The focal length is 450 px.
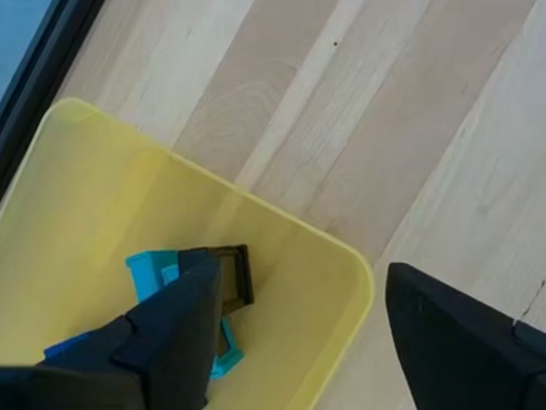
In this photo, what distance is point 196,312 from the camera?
0.08 m

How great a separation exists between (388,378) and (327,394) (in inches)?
1.37

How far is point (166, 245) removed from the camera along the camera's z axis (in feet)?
0.92

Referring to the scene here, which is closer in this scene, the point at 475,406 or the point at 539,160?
the point at 475,406

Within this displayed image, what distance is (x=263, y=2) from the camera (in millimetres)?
272

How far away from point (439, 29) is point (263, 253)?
6.22 inches

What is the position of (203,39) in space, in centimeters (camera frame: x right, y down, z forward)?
(-4.4, -10.4, 28.1)

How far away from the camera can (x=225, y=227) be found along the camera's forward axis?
0.27m

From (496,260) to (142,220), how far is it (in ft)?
0.68

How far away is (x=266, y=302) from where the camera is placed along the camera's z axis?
26.2 cm

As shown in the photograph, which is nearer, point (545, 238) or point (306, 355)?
point (545, 238)

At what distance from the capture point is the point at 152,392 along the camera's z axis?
0.06 meters

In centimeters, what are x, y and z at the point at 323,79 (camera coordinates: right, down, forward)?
(2.9, -7.2, 26.0)

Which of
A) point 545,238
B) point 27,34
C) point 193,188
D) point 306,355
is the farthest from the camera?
point 27,34

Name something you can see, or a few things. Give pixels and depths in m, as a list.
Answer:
- dark clip [234,274]: 0.247 m

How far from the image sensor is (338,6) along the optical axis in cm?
26.1

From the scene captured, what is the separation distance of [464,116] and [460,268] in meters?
0.08

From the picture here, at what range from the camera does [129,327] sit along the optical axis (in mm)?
70
